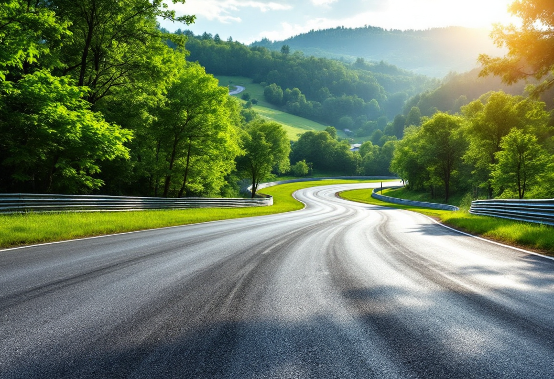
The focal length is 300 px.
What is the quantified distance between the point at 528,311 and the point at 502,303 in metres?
0.29

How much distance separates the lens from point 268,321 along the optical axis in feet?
10.4

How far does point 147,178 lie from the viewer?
2914 cm

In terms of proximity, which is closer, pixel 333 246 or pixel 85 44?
pixel 333 246

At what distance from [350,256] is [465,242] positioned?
501 centimetres

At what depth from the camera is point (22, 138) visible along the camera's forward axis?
14044 mm

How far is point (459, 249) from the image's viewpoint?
8.22m

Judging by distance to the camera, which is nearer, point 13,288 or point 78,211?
point 13,288

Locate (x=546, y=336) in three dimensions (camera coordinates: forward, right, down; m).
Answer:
(2.85, 2.53, 1.39)

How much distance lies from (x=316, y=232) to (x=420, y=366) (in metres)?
9.68

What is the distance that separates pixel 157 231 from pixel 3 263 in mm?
6250

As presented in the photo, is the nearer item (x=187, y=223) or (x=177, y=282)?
(x=177, y=282)

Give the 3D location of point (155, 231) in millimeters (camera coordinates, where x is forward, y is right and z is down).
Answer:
(12032, -4902, 1676)

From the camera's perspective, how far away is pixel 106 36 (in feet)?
54.7

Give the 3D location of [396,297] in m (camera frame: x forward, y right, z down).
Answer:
(3.93, 1.55, 1.41)

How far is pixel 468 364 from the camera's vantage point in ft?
7.74

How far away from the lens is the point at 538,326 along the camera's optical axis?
10.1 feet

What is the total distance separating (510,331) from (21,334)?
4639 mm

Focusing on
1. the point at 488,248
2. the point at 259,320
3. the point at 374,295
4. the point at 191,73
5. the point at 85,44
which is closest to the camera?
the point at 259,320

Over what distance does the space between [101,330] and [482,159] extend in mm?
46308

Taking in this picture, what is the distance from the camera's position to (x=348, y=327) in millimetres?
3002

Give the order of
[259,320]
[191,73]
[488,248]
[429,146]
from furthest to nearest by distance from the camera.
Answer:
[429,146] → [191,73] → [488,248] → [259,320]

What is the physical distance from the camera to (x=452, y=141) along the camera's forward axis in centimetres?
4834
